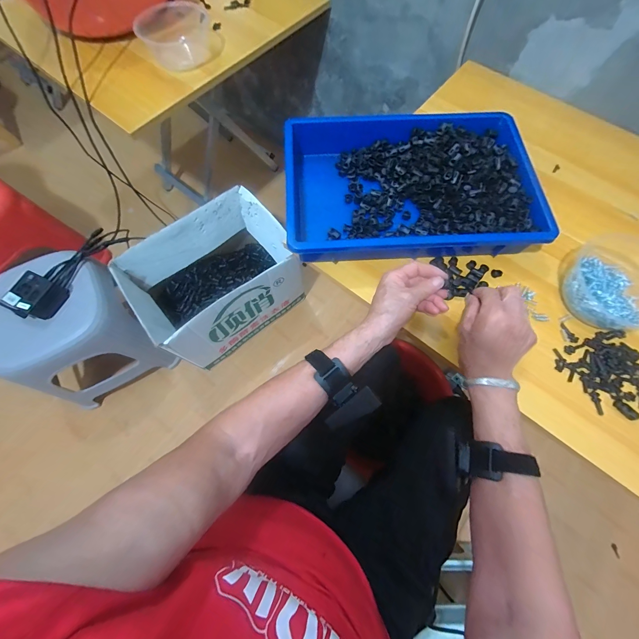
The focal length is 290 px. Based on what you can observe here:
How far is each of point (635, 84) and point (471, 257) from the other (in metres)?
0.45

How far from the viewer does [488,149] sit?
45.6 centimetres

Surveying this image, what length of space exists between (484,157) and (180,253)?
73.8 centimetres

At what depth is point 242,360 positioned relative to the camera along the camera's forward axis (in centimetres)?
93.3

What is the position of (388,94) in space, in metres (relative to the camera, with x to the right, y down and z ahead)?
(0.187, -0.610, 0.788)

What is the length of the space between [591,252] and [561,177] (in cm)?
16.6

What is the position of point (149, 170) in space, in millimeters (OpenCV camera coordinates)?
(-627, -551, 1074)

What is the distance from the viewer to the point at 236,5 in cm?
68.1

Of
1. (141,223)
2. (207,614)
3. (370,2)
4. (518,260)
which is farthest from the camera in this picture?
(141,223)

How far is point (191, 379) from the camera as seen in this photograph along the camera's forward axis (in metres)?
0.89

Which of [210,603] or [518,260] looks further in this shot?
[518,260]

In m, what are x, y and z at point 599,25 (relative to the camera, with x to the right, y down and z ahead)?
(0.465, -0.489, 0.483)

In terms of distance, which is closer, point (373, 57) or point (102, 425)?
point (373, 57)

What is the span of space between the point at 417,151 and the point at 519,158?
0.15 m

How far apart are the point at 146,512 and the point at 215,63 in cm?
79.9

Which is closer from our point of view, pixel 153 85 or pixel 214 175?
pixel 153 85

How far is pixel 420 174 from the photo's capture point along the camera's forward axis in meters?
0.46

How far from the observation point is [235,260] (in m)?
0.94

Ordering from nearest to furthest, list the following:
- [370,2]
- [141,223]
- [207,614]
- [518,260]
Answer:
[207,614]
[518,260]
[370,2]
[141,223]

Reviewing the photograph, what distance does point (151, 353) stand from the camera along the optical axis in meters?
0.81

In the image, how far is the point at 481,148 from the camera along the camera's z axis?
17.82 inches

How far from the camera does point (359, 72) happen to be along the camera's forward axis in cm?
78.0

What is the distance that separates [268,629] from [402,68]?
3.299 ft
